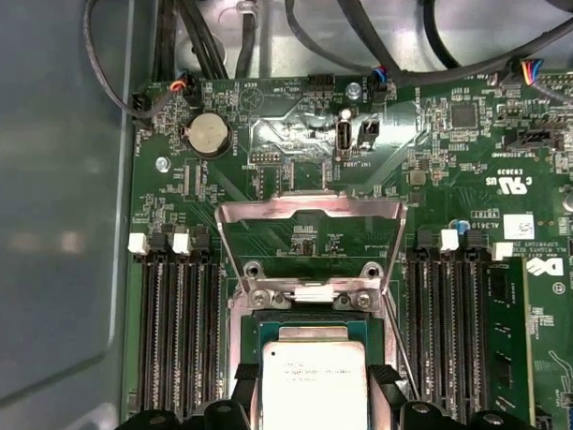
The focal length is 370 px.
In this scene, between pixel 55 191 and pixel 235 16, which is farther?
pixel 235 16

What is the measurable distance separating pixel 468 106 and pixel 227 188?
12.3 centimetres

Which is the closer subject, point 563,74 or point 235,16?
point 563,74

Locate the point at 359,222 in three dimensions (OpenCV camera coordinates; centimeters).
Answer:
(3.4, 0.4, 17.4)

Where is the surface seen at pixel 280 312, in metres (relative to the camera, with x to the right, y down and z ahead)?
(-0.003, 0.042, 0.161)

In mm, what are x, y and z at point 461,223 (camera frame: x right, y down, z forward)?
(77, 4, 163)

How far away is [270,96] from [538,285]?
0.503ft

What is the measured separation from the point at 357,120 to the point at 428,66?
52mm

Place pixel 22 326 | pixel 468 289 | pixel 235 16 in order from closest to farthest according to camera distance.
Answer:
pixel 22 326 < pixel 468 289 < pixel 235 16

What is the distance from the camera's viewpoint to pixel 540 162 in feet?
0.559

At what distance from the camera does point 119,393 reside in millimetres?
174

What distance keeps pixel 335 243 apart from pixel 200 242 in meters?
0.062

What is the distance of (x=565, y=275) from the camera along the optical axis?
0.164m

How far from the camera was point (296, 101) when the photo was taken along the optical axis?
0.604ft

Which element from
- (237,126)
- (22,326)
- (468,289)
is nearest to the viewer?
(22,326)

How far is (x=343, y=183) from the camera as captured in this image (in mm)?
177

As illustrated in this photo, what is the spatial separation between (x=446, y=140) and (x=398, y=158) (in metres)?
0.024

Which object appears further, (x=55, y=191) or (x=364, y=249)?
(x=364, y=249)

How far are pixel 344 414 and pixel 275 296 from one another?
0.182 feet

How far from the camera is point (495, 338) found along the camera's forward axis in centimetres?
15.2

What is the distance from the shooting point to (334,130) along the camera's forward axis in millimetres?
181

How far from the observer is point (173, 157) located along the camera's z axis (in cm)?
18.6

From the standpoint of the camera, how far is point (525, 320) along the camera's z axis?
132 mm
